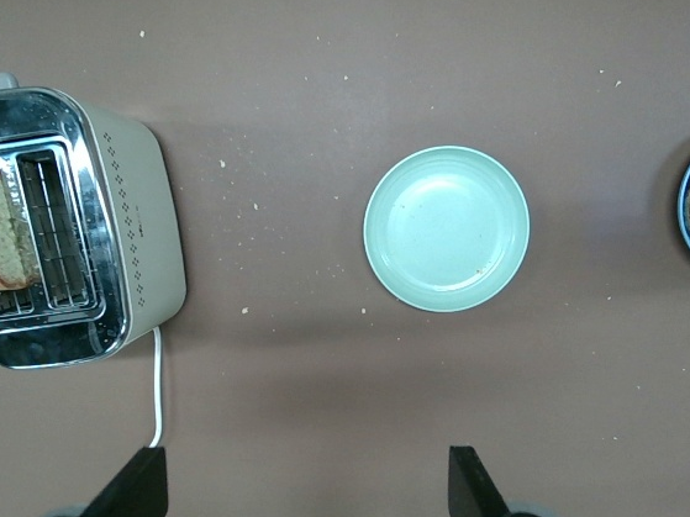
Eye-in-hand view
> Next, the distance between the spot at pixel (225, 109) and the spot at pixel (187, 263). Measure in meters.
0.196
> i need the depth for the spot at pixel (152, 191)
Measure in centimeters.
52.1
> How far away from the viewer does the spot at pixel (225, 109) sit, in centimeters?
58.1
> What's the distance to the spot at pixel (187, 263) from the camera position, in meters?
0.602
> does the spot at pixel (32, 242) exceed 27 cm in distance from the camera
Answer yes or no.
Yes
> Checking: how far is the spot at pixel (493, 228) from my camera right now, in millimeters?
590
